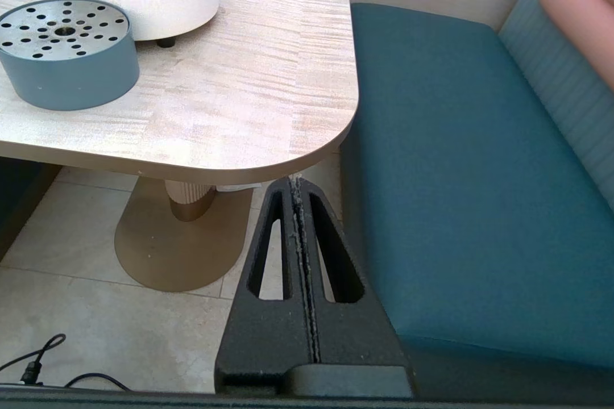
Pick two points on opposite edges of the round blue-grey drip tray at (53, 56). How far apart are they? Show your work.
Physical size ≈ 11.5 cm
Edges: (3, 68), (133, 38)
Size in the image = √((133 − 3)² + (68 − 38)²) = 133 px
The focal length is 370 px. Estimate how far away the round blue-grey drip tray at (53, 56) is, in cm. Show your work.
Depth = focal length × physical size ÷ size in the image = 370 × 11.5 ÷ 133 = 32.0 cm
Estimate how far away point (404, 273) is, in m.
0.610
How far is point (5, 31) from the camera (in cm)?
32.5
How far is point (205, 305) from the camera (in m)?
0.961
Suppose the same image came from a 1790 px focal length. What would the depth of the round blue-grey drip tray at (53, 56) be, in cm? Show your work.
Depth = focal length × physical size ÷ size in the image = 1790 × 11.5 ÷ 133 = 154.8 cm
